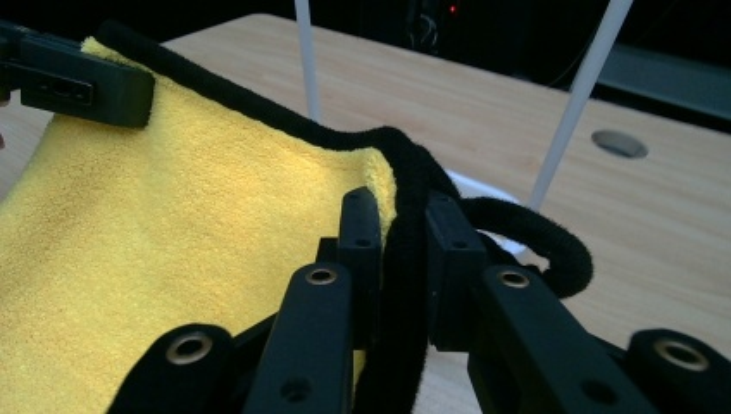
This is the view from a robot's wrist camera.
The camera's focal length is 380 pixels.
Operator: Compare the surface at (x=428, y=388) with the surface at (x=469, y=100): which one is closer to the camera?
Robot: I'd say the surface at (x=428, y=388).
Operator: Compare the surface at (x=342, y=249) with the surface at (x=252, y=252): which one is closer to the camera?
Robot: I'd say the surface at (x=342, y=249).
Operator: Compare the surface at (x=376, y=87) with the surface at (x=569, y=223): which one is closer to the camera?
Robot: I'd say the surface at (x=569, y=223).
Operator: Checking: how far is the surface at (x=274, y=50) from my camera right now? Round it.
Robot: It's roughly 0.49 meters from the lens.
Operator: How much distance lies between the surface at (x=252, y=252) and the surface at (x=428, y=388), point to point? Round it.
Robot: Estimated: 0.12 meters.
